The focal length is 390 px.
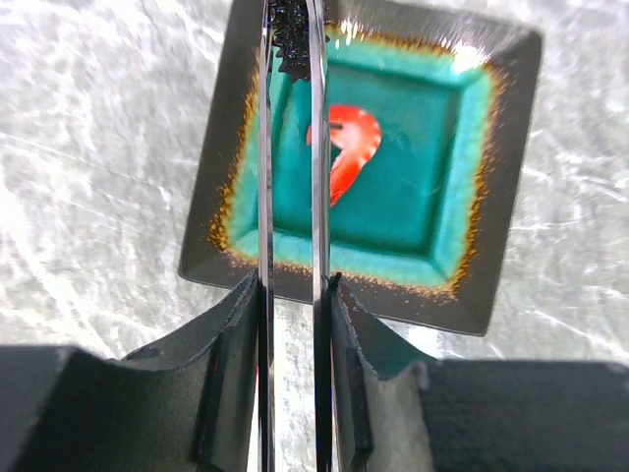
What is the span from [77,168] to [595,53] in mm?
385

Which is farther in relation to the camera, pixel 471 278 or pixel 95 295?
pixel 95 295

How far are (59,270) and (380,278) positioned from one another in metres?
0.23

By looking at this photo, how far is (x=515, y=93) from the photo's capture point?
0.831 feet

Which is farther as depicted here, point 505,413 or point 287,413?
point 287,413

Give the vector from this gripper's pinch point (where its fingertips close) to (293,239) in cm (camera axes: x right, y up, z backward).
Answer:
(-0.7, 1.7, -11.2)

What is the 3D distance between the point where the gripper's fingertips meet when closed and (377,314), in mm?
116

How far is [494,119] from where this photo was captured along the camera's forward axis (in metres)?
0.26

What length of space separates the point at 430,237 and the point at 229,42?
0.612 feet

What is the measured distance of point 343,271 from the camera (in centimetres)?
25.7

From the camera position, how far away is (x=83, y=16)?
0.28 metres

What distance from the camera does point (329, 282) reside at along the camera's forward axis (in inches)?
5.19

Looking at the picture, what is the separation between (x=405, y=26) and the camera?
25.7 cm

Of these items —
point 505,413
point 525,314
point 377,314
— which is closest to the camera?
point 505,413

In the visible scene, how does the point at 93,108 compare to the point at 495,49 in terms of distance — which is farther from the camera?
the point at 93,108

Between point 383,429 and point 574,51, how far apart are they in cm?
33.2

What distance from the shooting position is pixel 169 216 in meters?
0.28

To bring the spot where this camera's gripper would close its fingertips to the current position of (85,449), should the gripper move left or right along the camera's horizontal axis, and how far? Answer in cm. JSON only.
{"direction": "left", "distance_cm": 1.7}

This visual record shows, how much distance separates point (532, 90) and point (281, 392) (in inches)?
10.49

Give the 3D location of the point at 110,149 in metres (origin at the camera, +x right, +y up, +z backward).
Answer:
(-0.148, 0.065, -0.279)

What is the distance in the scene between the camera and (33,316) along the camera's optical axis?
0.908 ft

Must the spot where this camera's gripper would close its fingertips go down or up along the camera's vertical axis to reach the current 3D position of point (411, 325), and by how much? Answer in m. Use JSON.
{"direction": "down", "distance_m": 0.044}

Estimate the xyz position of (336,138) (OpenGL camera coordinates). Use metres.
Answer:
(0.016, 0.067, -0.257)

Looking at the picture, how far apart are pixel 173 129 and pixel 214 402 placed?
24.9cm

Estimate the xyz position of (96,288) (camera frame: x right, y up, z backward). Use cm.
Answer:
(-15.7, -3.6, -27.6)

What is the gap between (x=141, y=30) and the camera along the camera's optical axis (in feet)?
0.92

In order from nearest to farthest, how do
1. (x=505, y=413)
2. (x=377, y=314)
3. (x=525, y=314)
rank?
(x=505, y=413)
(x=377, y=314)
(x=525, y=314)
